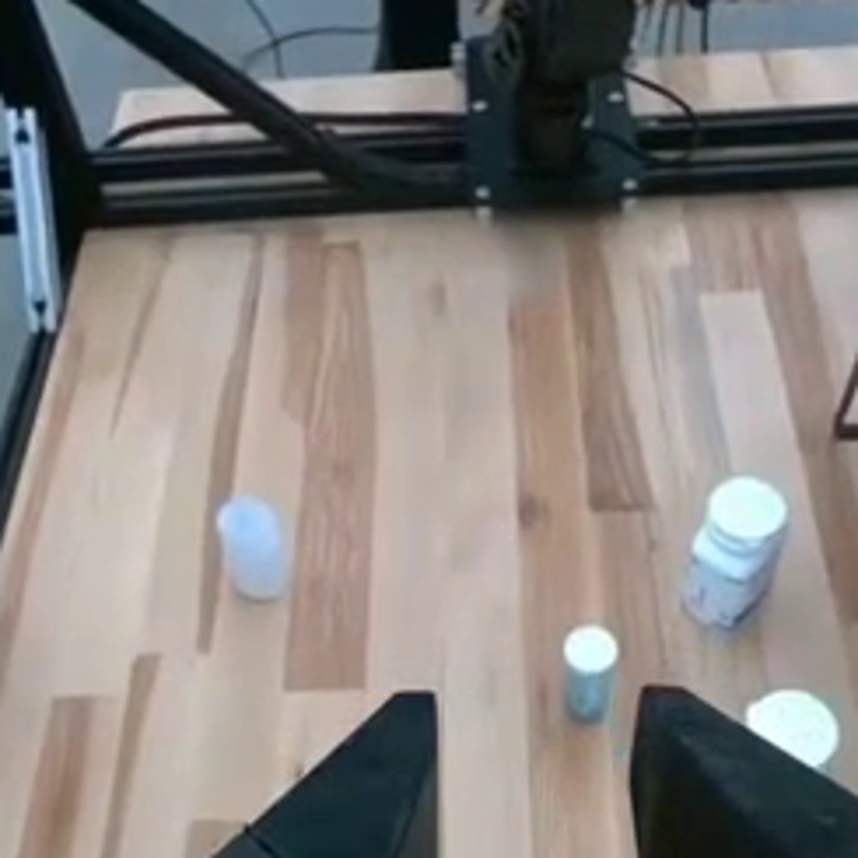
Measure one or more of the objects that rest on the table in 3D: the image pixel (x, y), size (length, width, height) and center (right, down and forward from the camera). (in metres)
translucent white bottle: [740, 537], [0.041, 0.041, 0.085], [0.161, 0.072, 0.608] m
translucent white bottle: [257, 558], [0.033, 0.026, 0.064], [-0.098, 0.073, 0.648] m

